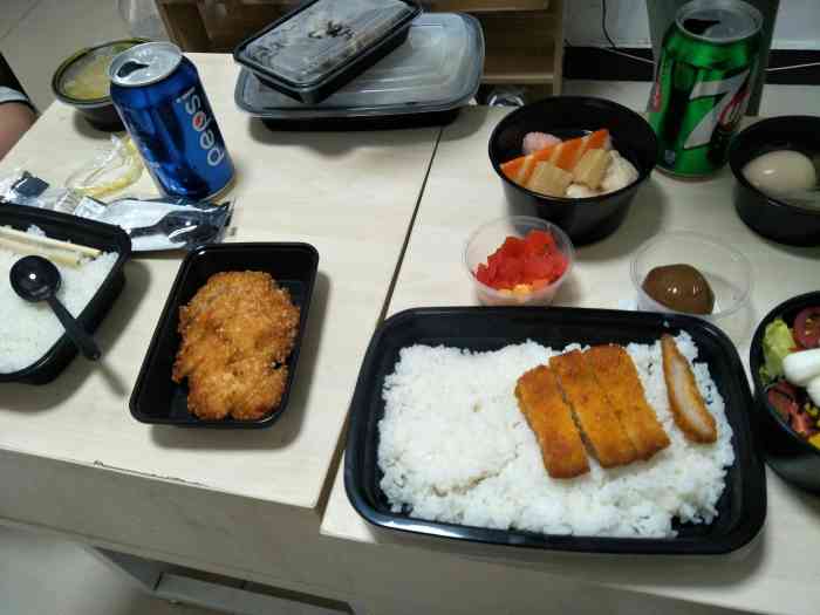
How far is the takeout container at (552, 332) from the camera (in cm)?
32.3
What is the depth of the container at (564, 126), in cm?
44.4
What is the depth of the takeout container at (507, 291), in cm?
40.0
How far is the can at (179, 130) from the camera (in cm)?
45.8
